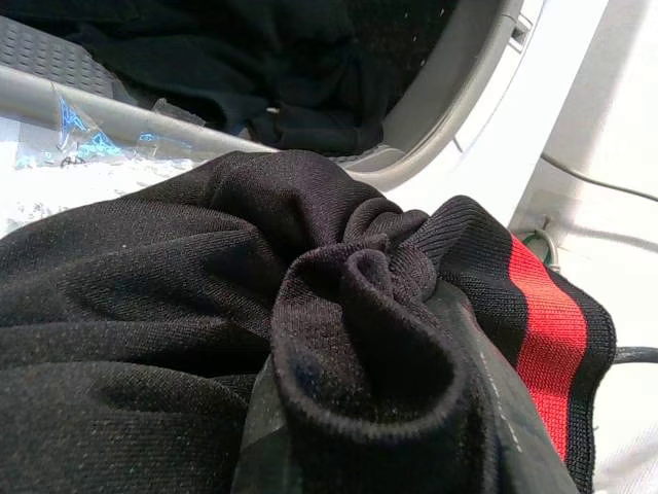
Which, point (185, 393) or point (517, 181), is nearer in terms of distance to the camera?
point (185, 393)

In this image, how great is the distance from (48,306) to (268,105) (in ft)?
0.745

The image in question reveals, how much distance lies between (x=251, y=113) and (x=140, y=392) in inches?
8.52

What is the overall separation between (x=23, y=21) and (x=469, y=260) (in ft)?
0.825

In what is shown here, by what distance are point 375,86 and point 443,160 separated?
0.083 meters

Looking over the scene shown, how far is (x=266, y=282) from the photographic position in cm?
8.9

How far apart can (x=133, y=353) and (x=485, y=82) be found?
323 mm

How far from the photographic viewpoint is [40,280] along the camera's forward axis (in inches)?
2.93

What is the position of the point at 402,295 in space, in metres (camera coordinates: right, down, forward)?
(0.011, 0.008, 0.068)

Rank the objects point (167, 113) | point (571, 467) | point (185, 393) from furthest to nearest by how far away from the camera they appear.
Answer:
1. point (167, 113)
2. point (571, 467)
3. point (185, 393)

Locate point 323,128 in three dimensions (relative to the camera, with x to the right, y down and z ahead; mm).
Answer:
(-7, -72, 255)

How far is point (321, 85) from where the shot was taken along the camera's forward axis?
307 millimetres

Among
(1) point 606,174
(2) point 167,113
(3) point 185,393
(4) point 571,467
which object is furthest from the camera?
(1) point 606,174

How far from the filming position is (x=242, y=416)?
2.68 inches

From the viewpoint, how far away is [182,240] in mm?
84

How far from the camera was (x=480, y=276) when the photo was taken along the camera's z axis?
0.096 m

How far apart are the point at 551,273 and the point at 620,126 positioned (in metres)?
0.321

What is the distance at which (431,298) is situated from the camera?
80mm

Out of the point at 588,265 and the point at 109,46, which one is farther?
the point at 588,265

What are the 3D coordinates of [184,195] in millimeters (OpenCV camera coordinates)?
(-36, -12, 100)

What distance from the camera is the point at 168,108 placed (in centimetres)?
21.3

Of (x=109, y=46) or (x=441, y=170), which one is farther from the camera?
(x=441, y=170)

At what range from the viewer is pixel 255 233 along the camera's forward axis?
3.52 inches
